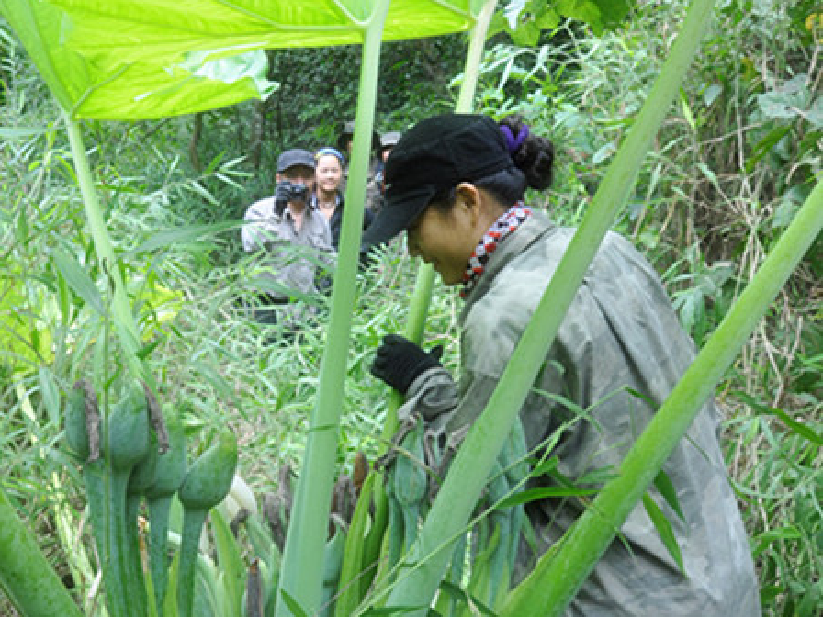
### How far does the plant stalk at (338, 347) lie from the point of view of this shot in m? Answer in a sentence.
The camera's distance to the plant stalk at (338, 347) comes out to 2.26 m.

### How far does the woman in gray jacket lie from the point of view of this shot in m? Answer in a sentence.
The camera's distance to the woman in gray jacket comes out to 2.40 m.

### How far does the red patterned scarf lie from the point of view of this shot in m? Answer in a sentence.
The camera's distance to the red patterned scarf comes out to 2.57 m.

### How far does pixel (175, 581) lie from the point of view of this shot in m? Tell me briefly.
The camera's distance to pixel (175, 581) comes out to 2.05 m.

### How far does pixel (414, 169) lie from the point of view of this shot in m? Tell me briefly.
The camera's distance to pixel (414, 169) comes out to 2.57 m.

